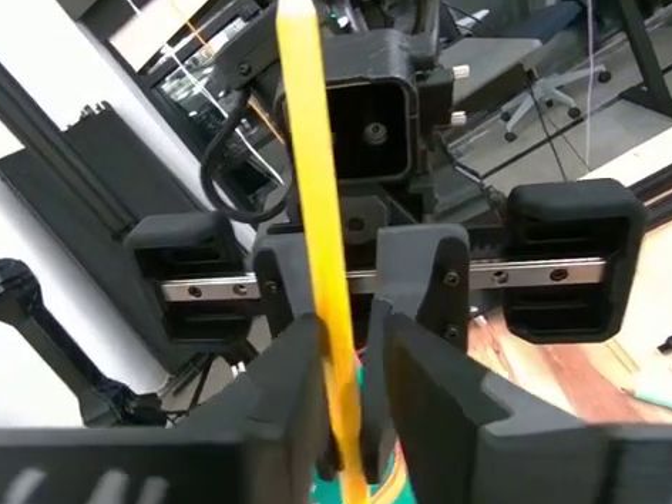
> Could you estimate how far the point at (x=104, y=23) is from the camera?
3.300 metres
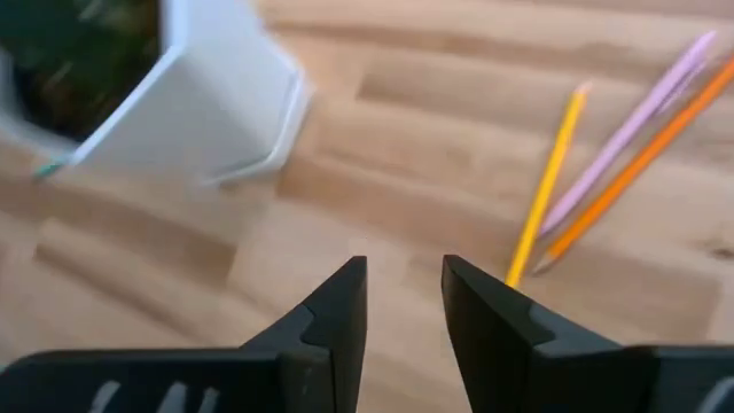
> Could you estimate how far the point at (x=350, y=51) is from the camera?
0.292 metres
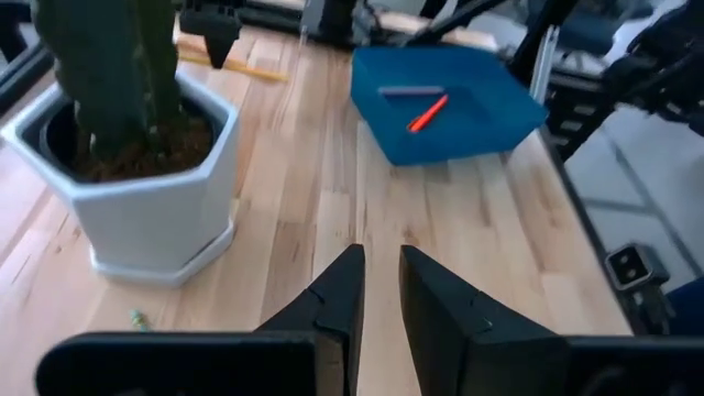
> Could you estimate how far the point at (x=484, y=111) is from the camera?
0.614 metres
